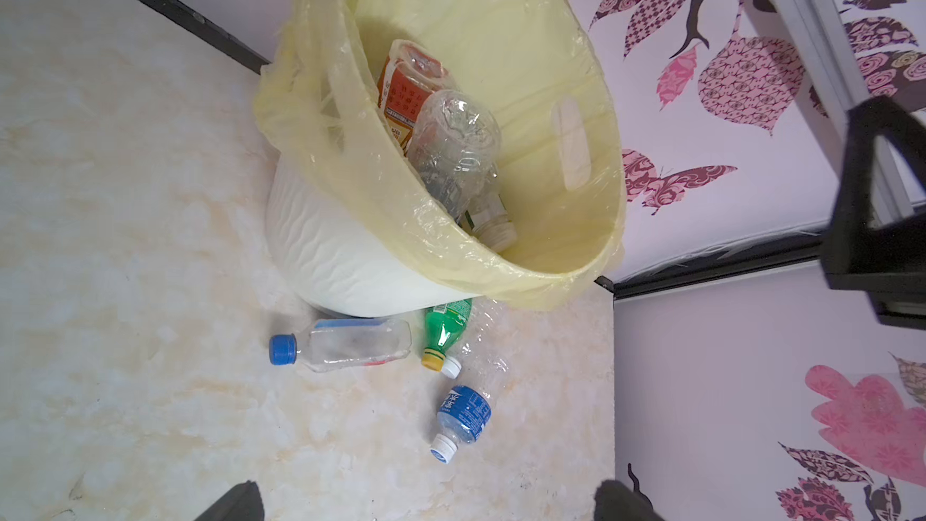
From the camera's view, to sweep the pale yellow bag liner away from the gripper, do you sweep to the left?
=> no
Suppose a robot must pull the blue cap seen at (282, 342), not push it, so it ends up further off-centre in the image. Which side of the blue cap seen at (282, 342) should the gripper hold, right or left?
=> left
Tallying items from right to left across the image, does the pale yellow bag liner get tallied before the blue cap seen at (282, 342)?
=> yes
If the picture loses rows of pixels from its bottom, does the pale yellow bag liner outlast the blue cap seen at (282, 342)?
=> yes
Would a line sliding down from the top of the photo reach the pale yellow bag liner before the blue cap seen at (282, 342)?
=> yes
